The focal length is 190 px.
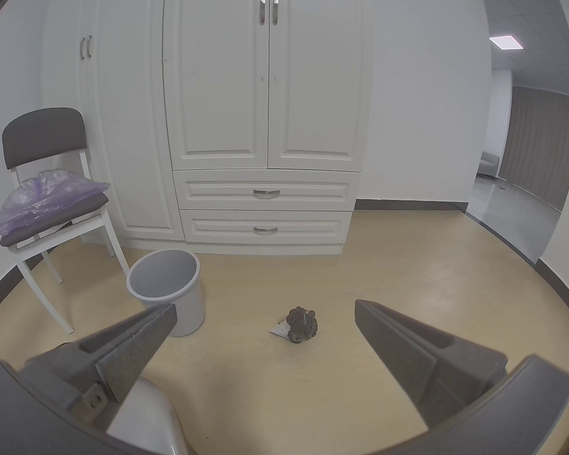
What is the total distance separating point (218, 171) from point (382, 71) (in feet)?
4.17

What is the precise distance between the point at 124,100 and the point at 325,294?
1154 mm

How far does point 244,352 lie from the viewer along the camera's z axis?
55.4 cm

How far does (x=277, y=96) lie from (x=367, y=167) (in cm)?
99.3

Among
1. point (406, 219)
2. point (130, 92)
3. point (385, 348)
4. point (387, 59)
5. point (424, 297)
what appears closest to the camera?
point (385, 348)

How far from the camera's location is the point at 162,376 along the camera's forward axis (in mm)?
427

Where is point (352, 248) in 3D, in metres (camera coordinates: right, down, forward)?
(0.385, 0.123, 1.077)

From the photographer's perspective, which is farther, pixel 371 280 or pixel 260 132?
pixel 371 280

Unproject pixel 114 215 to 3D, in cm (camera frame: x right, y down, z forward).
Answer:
(-87.5, -4.3, 76.9)

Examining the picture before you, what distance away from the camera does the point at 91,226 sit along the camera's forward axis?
443 mm

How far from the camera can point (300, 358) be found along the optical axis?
55.3 cm

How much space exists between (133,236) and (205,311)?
60.2 centimetres

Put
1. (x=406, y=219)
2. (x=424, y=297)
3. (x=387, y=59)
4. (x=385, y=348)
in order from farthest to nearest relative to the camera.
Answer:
1. (x=406, y=219)
2. (x=387, y=59)
3. (x=424, y=297)
4. (x=385, y=348)

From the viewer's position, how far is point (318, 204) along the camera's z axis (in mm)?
840

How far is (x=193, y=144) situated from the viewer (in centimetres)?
65.4

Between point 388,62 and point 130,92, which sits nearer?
point 130,92

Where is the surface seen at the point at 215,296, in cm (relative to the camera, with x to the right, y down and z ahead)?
(-27.0, 28.3, 73.0)

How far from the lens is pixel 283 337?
2.003 ft

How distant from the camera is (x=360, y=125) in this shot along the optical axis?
681mm

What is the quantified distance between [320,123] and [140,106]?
71.6 cm

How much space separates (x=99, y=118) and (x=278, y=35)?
2.674ft

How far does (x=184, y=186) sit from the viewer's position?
2.415 ft

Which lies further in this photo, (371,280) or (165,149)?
(371,280)
